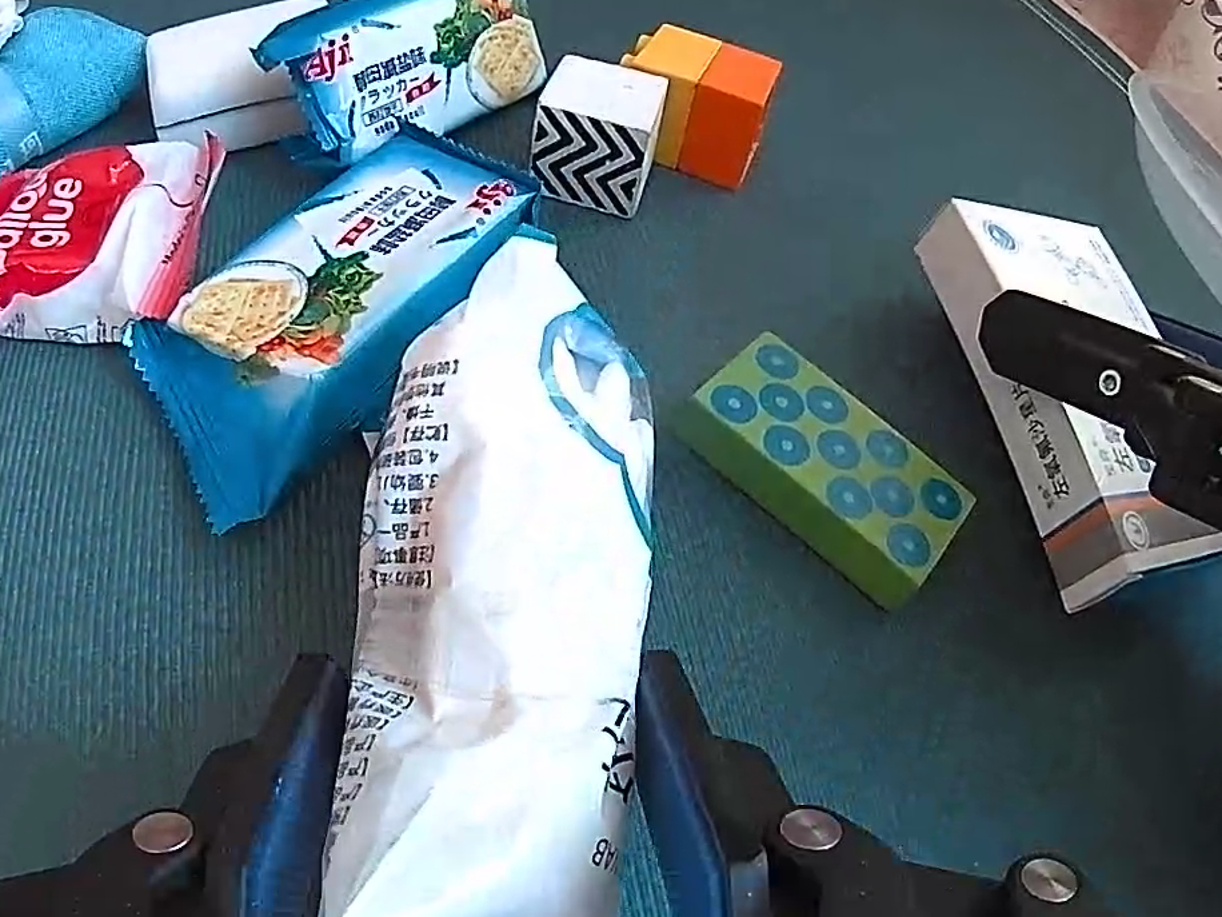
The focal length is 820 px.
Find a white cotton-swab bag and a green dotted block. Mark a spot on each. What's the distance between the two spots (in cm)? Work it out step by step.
White cotton-swab bag: at (502, 590), depth ~ 9.6 cm
Green dotted block: at (829, 463), depth ~ 15.1 cm
Difference across the image ~ 6.6 cm
Depth difference = 15.1 - 9.6 = 5.5 cm
Total distance = sqrt(difference across the image**2 + depth difference**2) = sqrt(6.6**2 + 5.5**2) = 8.6 cm
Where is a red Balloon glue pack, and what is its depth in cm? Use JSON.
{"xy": [62, 250], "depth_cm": 16.1}
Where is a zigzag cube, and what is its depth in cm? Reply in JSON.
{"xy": [602, 136], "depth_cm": 19.1}
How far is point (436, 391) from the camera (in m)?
0.11
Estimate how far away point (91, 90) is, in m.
0.21
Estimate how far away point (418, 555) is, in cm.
10.1
